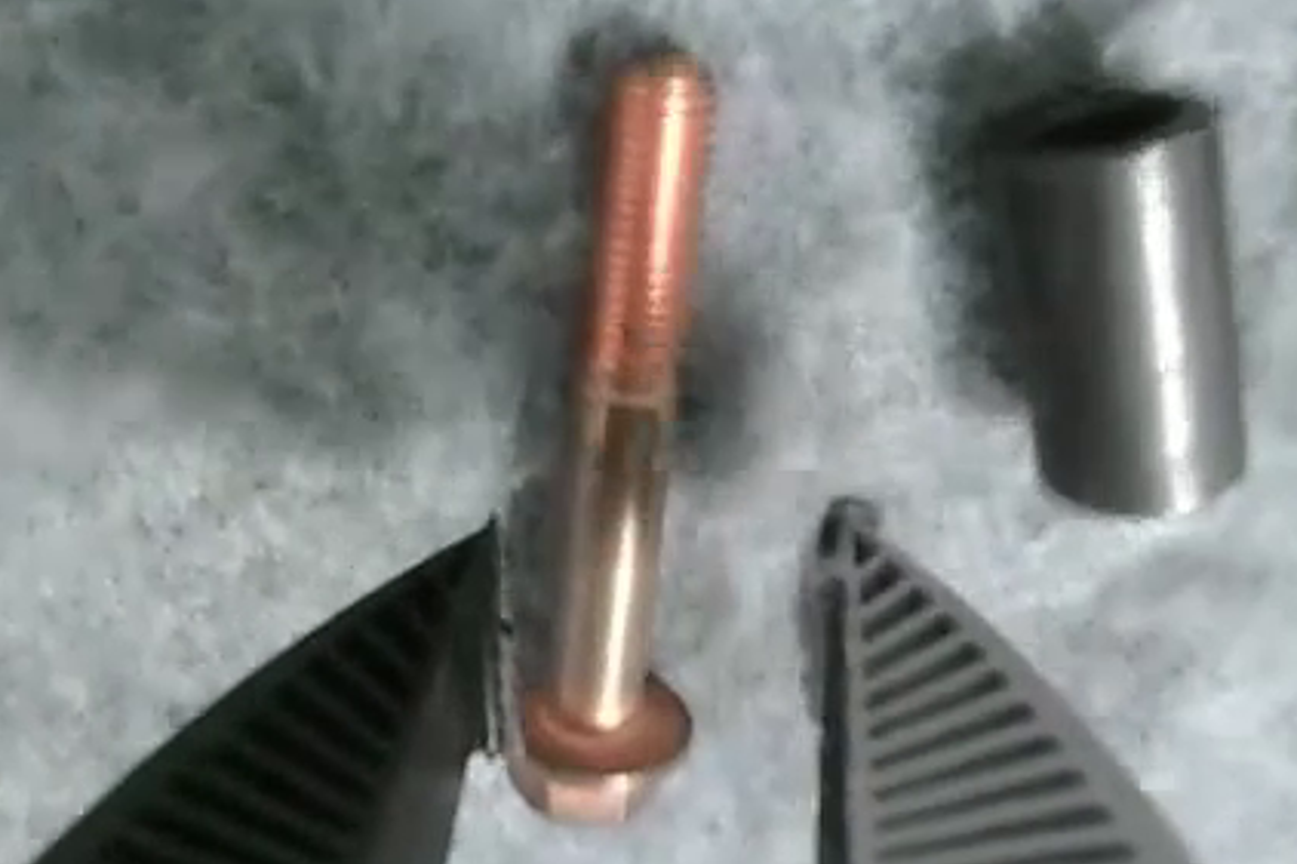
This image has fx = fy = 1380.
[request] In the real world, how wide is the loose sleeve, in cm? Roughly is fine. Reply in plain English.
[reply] About 2 cm, judging by the image.
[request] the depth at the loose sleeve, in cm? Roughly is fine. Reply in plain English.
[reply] Close to 11 cm.
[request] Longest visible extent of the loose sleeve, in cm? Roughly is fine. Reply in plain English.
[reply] Probably 4 cm.
